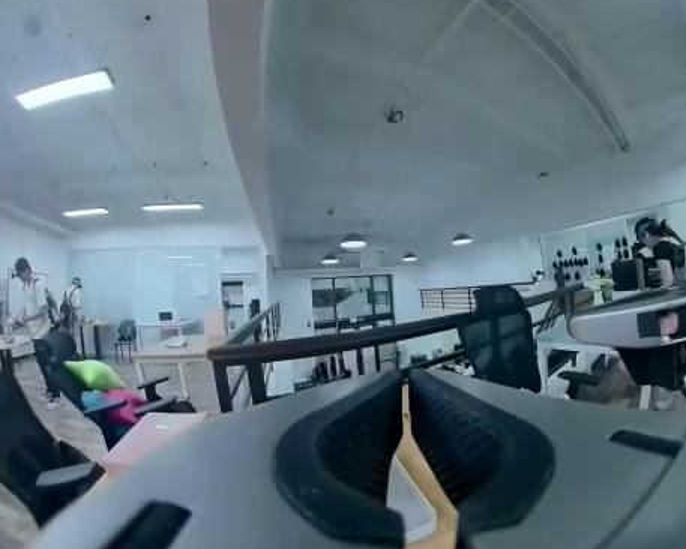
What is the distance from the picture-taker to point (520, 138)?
2.668 m

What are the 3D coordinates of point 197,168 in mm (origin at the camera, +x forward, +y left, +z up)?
(3986, 2904, 1961)

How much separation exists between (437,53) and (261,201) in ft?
7.933

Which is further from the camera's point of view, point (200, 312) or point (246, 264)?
point (246, 264)

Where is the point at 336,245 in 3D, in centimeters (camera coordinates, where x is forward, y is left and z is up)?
(757.4, 21.3, 96.8)

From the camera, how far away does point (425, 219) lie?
6594 millimetres

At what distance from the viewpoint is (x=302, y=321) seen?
24.945ft

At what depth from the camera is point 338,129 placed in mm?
2993

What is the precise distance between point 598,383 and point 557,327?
74.4cm

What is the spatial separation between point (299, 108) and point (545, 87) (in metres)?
3.226

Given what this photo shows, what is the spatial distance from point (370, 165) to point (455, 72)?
225.3 centimetres

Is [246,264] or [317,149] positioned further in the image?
[246,264]

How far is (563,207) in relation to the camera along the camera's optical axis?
3.459 meters

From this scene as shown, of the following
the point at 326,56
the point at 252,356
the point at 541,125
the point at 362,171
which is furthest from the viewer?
the point at 362,171

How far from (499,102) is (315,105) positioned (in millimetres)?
2452

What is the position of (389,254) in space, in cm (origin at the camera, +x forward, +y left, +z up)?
(832.0, -171.8, 76.0)

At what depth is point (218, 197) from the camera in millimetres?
4881

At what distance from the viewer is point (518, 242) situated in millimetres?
4907

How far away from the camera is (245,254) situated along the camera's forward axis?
18.189 ft

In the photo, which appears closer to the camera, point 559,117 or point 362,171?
point 559,117

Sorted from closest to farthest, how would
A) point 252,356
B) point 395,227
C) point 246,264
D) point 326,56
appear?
1. point 252,356
2. point 326,56
3. point 246,264
4. point 395,227

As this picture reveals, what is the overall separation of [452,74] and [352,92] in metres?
1.212

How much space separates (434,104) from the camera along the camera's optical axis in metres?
2.348
